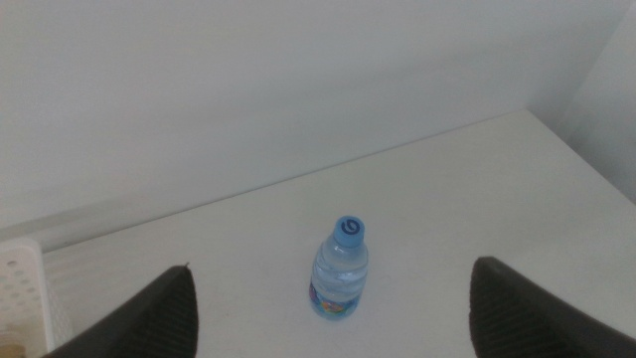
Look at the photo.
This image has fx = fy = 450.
[request] The bottle — how far ahead of the fingertips along the approach axis?
[reply] 30.7 centimetres.
[request] Determine whether the bottle is positioned to the right of the gripper in the frame. True or false?
[reply] True.
